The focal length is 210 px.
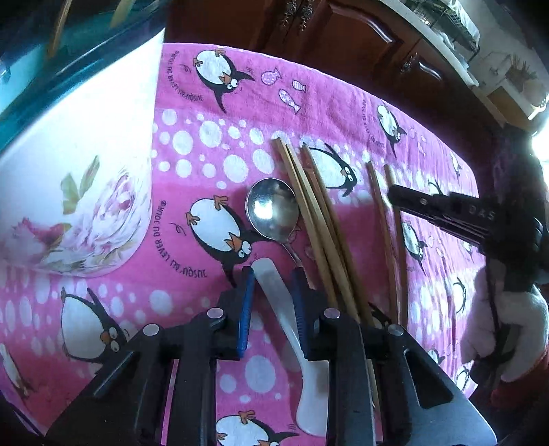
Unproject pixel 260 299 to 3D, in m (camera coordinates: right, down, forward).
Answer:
(-0.007, 0.045, 0.121)

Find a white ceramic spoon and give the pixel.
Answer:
[292, 319]

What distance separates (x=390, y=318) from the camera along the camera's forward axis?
14.1 centimetres

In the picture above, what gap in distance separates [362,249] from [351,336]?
107 mm

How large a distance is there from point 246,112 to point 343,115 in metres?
0.10

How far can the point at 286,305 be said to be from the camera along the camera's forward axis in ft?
0.40

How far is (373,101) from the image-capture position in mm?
188

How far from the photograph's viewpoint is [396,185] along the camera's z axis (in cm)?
17.2

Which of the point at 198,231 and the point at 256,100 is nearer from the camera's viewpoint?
the point at 198,231

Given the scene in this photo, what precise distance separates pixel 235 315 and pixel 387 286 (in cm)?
13.5

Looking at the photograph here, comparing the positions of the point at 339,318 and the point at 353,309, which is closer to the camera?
the point at 339,318

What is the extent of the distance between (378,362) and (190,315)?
9.7cm

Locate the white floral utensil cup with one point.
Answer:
[69, 178]

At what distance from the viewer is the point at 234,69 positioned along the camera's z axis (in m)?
0.14

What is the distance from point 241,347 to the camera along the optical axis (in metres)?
0.07

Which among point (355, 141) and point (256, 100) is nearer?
point (256, 100)

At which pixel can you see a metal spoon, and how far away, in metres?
(272,213), 0.143 metres

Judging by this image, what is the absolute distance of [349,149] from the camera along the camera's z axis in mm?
193

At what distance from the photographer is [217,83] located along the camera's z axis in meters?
0.14

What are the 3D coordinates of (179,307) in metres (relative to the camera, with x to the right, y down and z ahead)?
(-0.052, 0.047, 0.104)
